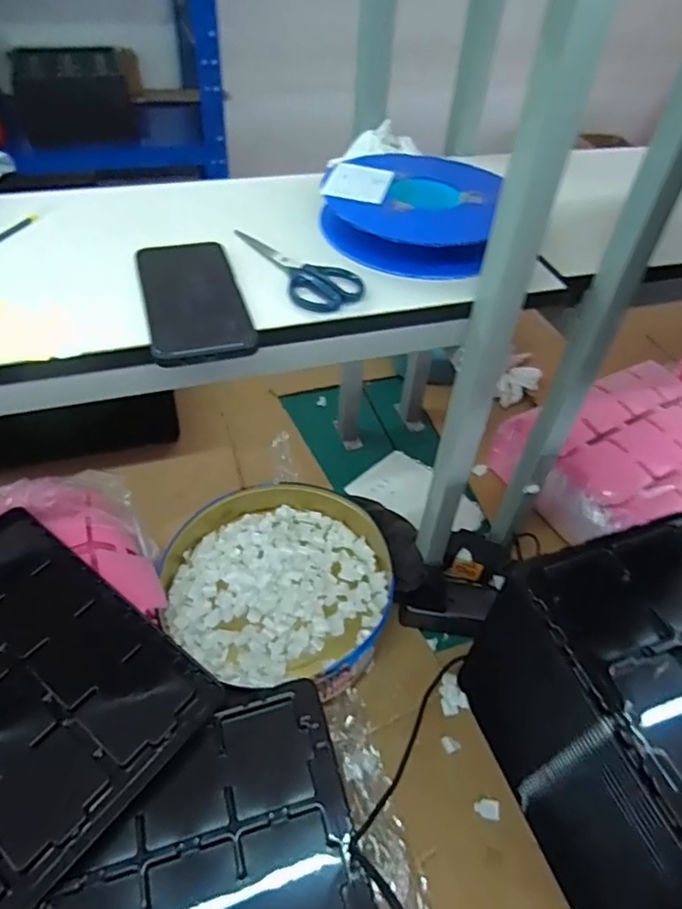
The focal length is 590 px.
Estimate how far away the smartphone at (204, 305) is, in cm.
49.4
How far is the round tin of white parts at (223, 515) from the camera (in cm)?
79.9
